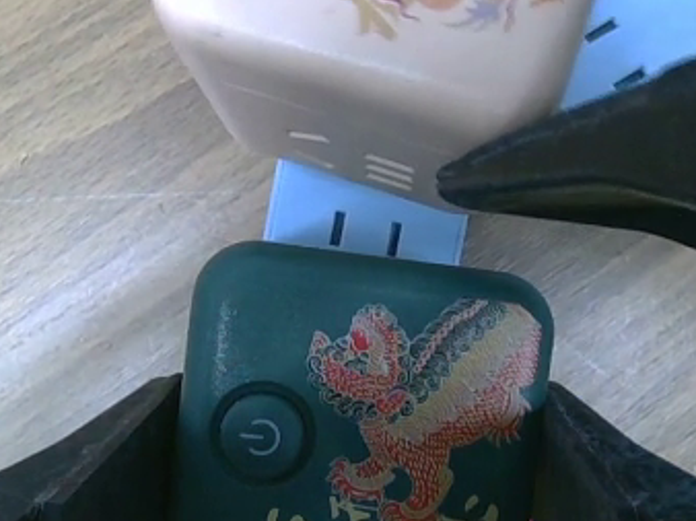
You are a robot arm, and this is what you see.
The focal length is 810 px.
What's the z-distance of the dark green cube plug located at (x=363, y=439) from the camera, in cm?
11.9 centimeters
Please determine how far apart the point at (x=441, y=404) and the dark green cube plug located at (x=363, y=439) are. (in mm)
13 millimeters
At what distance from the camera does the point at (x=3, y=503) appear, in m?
0.090 meters
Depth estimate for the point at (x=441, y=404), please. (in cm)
12.0 centimeters
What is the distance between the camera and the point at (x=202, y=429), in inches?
4.7 inches
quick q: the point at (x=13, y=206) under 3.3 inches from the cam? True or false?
false
